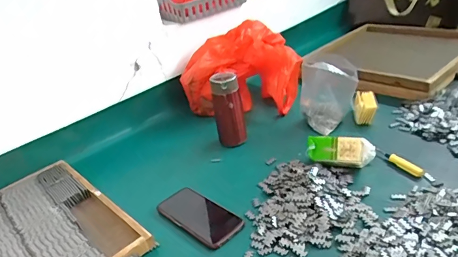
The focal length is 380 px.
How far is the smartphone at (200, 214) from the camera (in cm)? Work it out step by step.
Opposite edges: (171, 195), (231, 237)
Real size across the view ≈ 12.9 cm
Size in pixels = √((231 - 171)² + (237 - 195)²) = 73 px
Depth = focal length × real size / size in pixels = 380 × 12.9 / 73 = 67.2 cm
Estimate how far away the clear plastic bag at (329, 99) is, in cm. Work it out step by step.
Opposite edges: (327, 53), (327, 135)
Real size across the view ≈ 18.7 cm
Size in pixels = 135 - 53 = 82 px
Depth = focal length × real size / size in pixels = 380 × 18.7 / 82 = 86.7 cm
